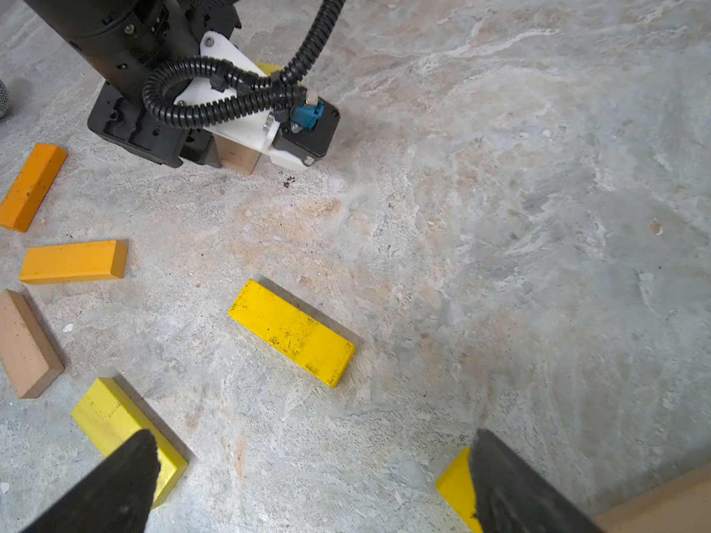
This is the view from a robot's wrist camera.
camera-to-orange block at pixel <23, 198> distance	0.327 m
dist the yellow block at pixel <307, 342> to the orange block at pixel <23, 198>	0.315 m
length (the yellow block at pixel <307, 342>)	0.091 m
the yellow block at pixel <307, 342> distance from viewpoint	0.229 m
